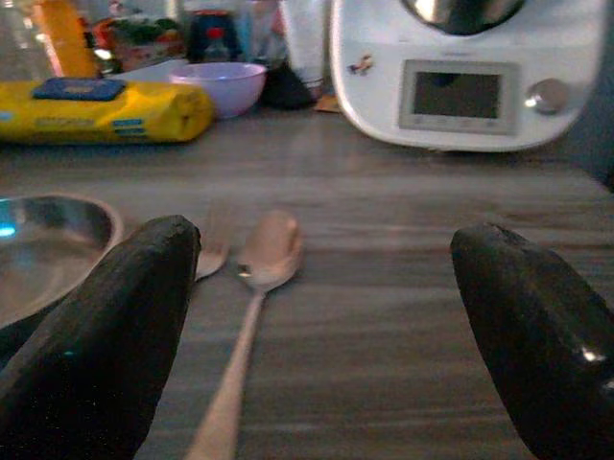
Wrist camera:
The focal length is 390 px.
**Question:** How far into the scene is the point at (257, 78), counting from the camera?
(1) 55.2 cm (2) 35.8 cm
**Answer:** 1

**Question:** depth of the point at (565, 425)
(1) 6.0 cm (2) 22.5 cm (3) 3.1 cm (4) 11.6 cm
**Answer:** 1

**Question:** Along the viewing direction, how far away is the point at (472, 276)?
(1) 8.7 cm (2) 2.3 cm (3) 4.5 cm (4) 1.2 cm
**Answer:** 1

